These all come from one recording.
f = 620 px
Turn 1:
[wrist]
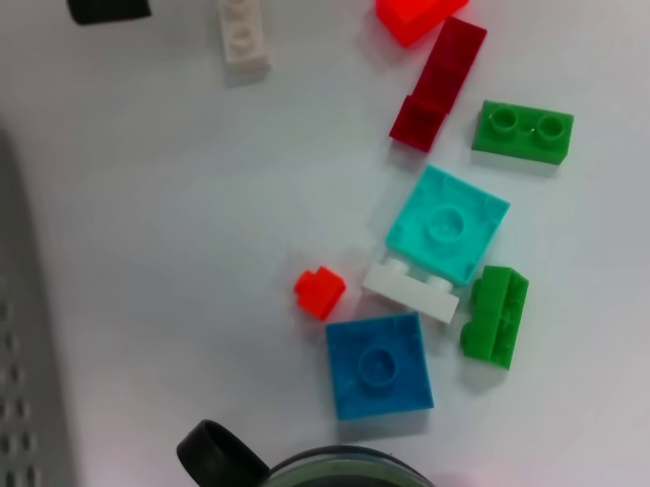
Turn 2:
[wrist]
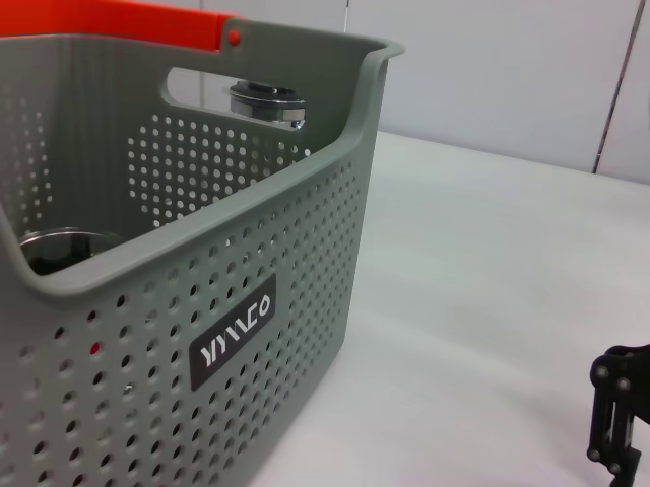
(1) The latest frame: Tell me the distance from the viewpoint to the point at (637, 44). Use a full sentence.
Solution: The image puts the point at (637, 44) at a depth of 74.4 cm.
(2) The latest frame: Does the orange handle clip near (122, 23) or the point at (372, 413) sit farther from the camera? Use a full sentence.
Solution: As for the orange handle clip near (122, 23) and the point at (372, 413), the farther away is the orange handle clip near (122, 23).
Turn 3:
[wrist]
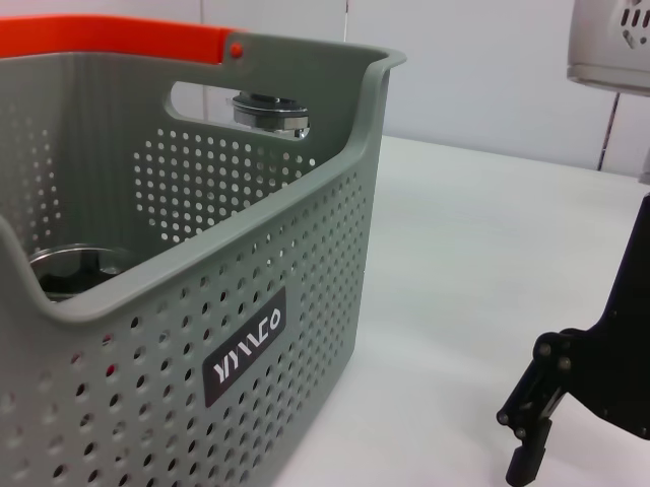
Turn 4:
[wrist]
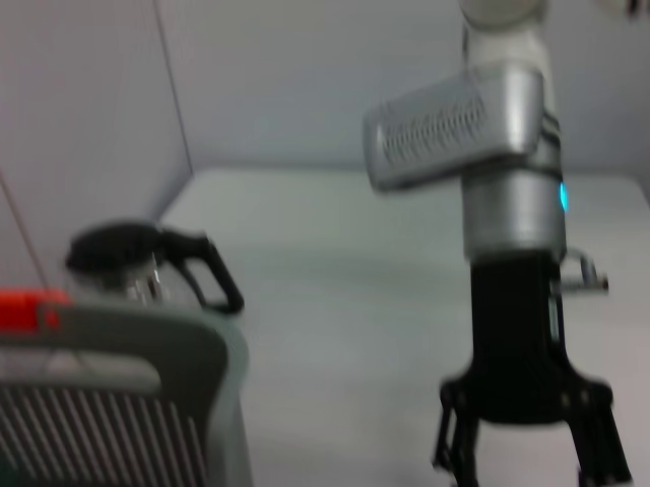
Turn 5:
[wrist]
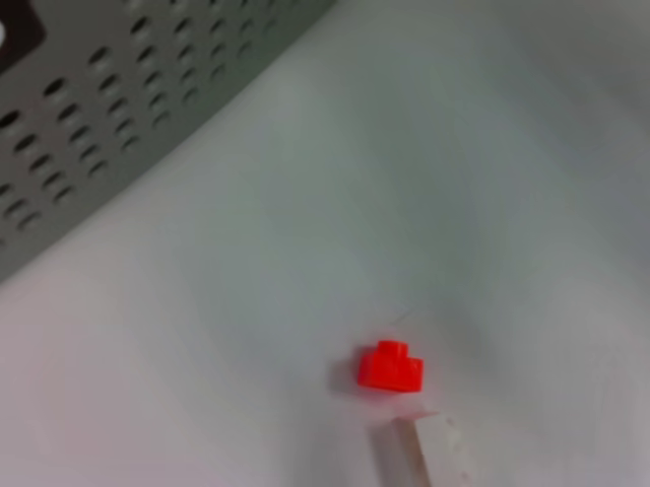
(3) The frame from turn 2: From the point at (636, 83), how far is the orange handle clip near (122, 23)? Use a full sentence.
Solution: The distance from the point at (636, 83) to the orange handle clip near (122, 23) is 62.6 cm.
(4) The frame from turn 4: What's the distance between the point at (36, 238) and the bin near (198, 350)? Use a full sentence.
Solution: From the point at (36, 238) to the bin near (198, 350) it is 28.8 cm.
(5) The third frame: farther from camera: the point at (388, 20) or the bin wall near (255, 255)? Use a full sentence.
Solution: For the point at (388, 20) versus the bin wall near (255, 255), the deeper object is the point at (388, 20).
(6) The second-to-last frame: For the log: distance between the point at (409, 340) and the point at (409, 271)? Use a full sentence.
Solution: Taking depth into account, the point at (409, 340) and the point at (409, 271) are 10.3 cm apart.
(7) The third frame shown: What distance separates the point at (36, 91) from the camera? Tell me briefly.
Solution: The point at (36, 91) is at a depth of 40.4 cm.
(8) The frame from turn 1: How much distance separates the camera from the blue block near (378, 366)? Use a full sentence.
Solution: The estimated depth of the blue block near (378, 366) from the camera is 20.6 cm.
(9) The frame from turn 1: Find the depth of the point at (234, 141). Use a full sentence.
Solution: From where the picture was taken, the point at (234, 141) is about 23.7 cm away.
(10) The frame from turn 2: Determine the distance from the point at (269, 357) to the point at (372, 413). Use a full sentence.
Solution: The point at (269, 357) and the point at (372, 413) sit about 10.4 cm from each other.
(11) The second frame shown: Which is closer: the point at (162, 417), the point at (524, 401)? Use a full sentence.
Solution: Checking the point at (162, 417) against the point at (524, 401), the one with less depth is the point at (162, 417).
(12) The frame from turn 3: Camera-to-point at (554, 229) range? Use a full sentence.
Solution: The point at (554, 229) has a depth from the camera of 61.4 cm.
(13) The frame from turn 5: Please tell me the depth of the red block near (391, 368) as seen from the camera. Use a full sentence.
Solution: The depth at the red block near (391, 368) is 18.0 cm.
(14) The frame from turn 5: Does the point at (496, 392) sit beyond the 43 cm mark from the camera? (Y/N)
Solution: N
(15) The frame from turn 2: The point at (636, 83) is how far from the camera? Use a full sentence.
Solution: Measured from the camera, the point at (636, 83) is 76.3 cm away.
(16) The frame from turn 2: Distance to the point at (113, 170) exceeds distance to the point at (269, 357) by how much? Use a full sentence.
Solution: From the viewpoint, the point at (113, 170) is farther than the point at (269, 357) by approximately 17.9 cm.
